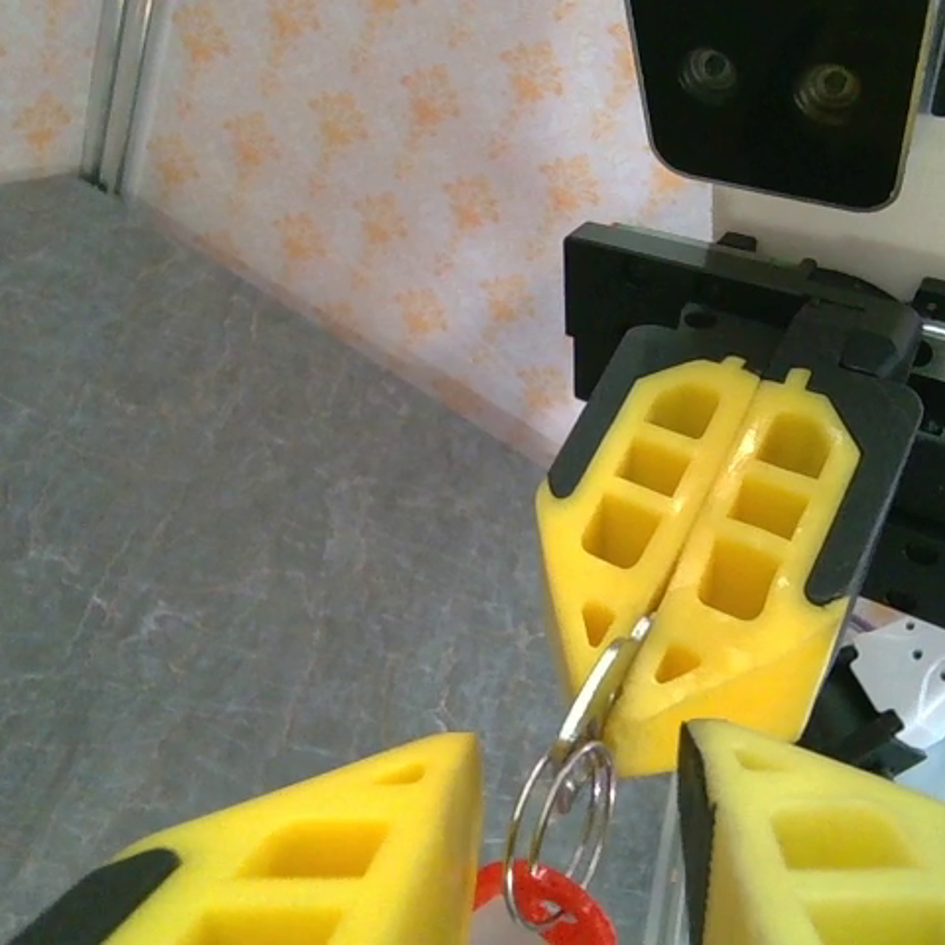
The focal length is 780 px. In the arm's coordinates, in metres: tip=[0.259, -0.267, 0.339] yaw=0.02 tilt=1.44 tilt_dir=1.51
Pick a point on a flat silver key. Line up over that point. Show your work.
Flat silver key: at (623, 670)
Going straight down, the gripper lands at: (568, 781)
Offset right in the image ≈ 0.005 m
Offset up in the image ≈ 0.016 m
Image right, in the arm's axes = (cos(yaw), sin(yaw)) = (cos(0.02), sin(0.02)) = (1.000, 0.020)
Image up, in the arm's axes = (-sin(yaw), cos(yaw)) = (-0.020, 1.000)
Move = offset right × image right + offset up × image up = 0.005 × (1.000, 0.020) + 0.016 × (-0.020, 1.000) = (0.005, 0.016) m
New position = tip + move = (0.259, -0.267) + (0.005, 0.016) = (0.264, -0.251) m
Distance to move = √(0.005² + 0.016²) = 0.017 m
Lined up before moving (within 0.02 m)? 0.017 < 0.02, so yes
